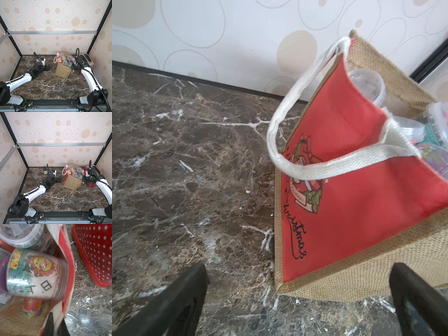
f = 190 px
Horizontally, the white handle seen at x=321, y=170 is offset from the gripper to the right.
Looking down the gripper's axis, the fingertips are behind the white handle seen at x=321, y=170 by 8.9 cm.
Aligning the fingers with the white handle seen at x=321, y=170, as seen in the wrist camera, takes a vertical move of 0.9 cm up.
